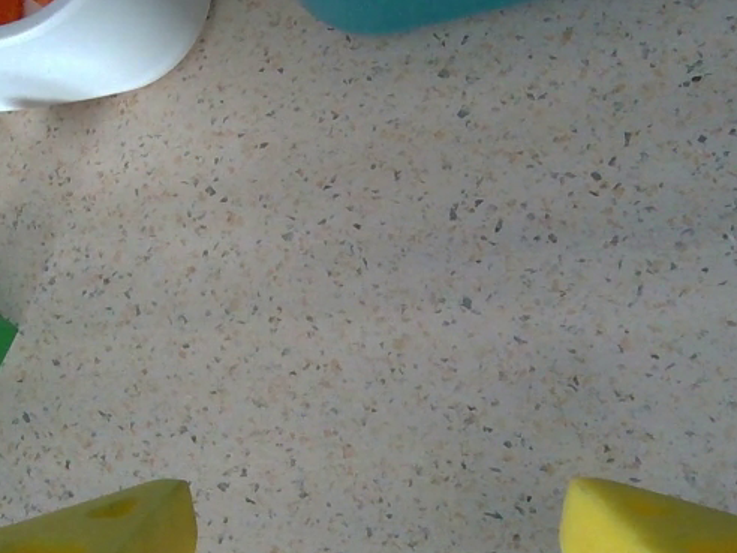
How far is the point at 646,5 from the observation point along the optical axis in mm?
197

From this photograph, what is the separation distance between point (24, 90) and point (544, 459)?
0.240m

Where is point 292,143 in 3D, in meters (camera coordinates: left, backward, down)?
(0.029, -0.228, -0.051)

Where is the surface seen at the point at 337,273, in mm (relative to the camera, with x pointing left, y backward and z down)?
(11, -213, -1)

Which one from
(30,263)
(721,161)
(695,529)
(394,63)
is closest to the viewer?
(695,529)

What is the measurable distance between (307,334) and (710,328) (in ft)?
0.428

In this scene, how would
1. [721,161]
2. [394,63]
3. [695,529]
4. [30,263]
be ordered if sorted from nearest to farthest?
[695,529] < [721,161] < [394,63] < [30,263]

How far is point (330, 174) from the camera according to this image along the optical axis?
0.724 feet

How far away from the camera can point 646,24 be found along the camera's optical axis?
196 mm

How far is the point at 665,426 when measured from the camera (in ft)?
0.571

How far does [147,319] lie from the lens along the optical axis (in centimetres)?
23.4

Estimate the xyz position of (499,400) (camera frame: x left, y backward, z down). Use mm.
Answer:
(-42, -189, 40)

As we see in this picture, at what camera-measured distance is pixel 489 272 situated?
0.647ft

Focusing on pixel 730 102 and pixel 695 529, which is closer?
pixel 695 529

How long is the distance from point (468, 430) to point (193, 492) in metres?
0.105

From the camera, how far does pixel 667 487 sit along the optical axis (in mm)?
171

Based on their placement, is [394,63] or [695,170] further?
[394,63]

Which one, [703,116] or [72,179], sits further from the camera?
[72,179]

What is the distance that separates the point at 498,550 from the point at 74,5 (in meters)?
0.218

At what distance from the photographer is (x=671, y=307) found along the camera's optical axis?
0.587ft

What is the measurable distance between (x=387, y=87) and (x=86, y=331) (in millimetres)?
157

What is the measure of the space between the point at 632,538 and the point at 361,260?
151 millimetres

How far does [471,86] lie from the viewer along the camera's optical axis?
21.0 cm
